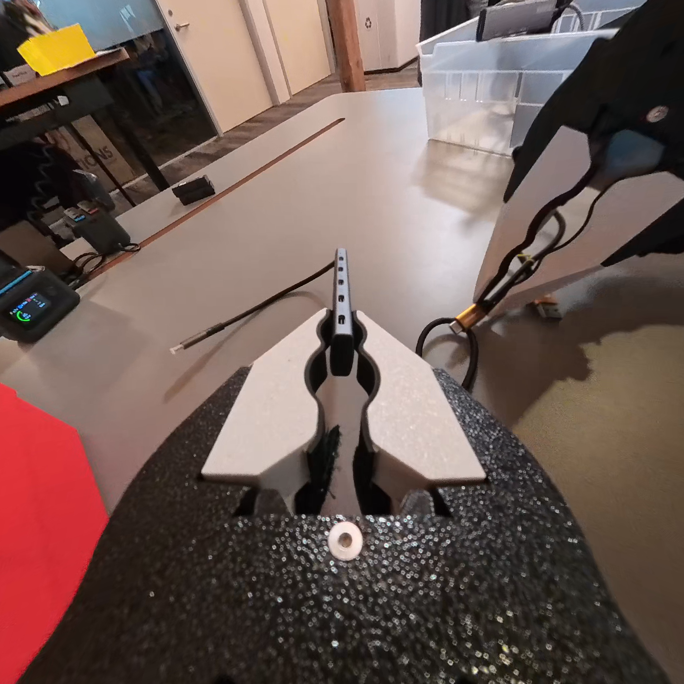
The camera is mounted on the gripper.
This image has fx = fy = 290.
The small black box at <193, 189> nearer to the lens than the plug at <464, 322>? Nope
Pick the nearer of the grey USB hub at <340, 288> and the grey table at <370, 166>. grey USB hub
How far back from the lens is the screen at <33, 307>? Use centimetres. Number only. 31.1
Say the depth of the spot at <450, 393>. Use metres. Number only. 0.086
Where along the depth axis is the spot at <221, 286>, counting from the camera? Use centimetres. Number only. 30.8
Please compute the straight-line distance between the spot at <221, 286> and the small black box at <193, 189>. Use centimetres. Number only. 27.0
